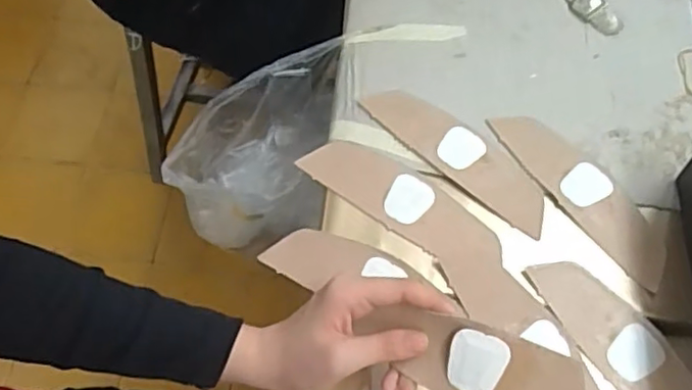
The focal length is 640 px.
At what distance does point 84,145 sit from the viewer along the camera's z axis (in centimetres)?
128.8

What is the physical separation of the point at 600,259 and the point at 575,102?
0.467ft

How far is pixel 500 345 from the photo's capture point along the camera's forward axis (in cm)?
38.2

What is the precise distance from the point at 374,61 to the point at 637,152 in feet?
0.77

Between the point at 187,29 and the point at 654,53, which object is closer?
the point at 654,53

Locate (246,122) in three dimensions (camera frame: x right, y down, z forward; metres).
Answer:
(-0.100, -0.073, 0.648)

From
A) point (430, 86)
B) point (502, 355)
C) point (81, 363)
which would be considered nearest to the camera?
point (502, 355)

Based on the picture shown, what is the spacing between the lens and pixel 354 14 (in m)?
0.59

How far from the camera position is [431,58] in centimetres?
56.7

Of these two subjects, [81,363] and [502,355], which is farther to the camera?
[81,363]

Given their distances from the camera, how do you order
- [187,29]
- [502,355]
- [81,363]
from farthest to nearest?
[187,29] → [81,363] → [502,355]

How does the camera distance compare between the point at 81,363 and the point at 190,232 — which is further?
the point at 190,232

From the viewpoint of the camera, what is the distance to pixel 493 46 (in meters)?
0.58

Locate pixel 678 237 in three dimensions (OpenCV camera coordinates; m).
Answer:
(0.256, 0.033, 0.496)

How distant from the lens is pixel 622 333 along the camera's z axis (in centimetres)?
46.1

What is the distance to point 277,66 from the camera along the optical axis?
603 millimetres

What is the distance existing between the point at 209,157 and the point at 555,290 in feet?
1.20

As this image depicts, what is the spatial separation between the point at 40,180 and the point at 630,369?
3.965 feet

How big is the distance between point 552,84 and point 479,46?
0.241 ft

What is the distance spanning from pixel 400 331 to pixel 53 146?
1.11 m

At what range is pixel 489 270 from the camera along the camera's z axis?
47.7 cm

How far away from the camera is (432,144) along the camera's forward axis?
0.53m

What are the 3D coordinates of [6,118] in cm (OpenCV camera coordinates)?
(-72.1, -16.2, 136.8)
